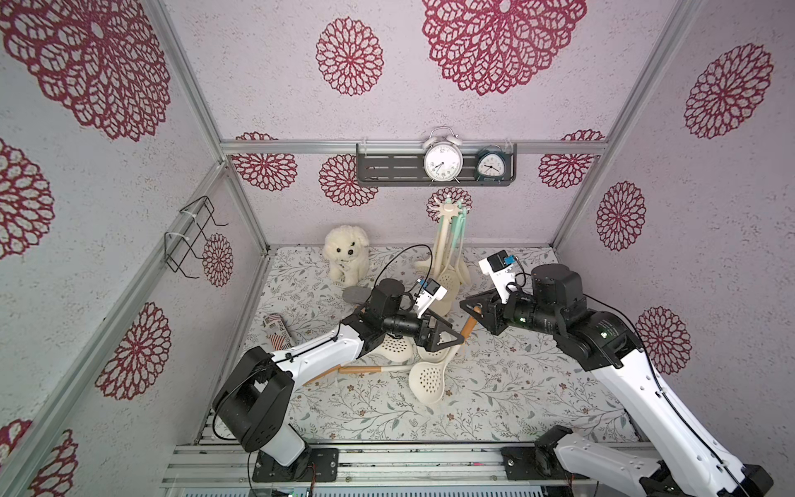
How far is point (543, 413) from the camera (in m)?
0.837
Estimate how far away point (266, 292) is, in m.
1.099
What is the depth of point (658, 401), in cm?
40.6
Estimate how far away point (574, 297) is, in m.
0.470
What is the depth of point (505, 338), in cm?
98.5
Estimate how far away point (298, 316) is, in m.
1.033
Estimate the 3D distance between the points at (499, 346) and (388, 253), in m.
0.534
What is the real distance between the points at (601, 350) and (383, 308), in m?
0.376
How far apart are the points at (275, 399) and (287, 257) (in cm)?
85.5
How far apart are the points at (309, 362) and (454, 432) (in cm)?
50.1
